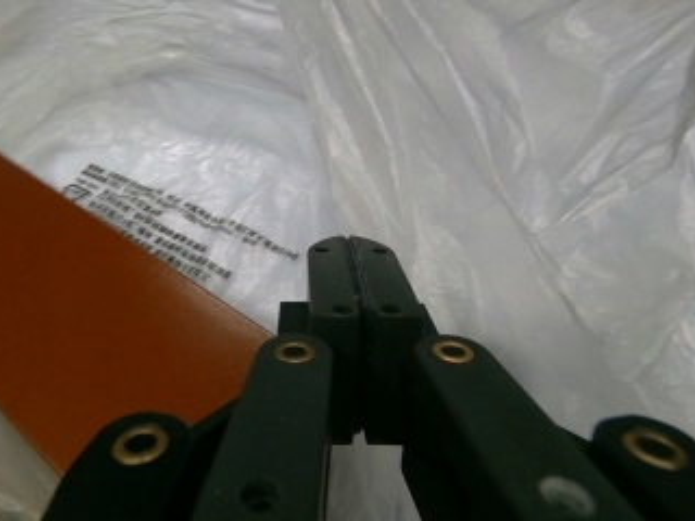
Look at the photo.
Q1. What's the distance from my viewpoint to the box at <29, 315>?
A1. around 9.5 centimeters

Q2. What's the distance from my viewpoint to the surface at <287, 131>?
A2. around 22.6 centimeters

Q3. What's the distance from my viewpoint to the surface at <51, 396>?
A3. around 8.5 centimeters

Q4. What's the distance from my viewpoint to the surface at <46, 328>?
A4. around 9.3 centimeters

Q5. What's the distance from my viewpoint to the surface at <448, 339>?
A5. around 7.7 centimeters

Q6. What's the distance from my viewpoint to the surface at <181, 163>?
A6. around 21.6 centimeters

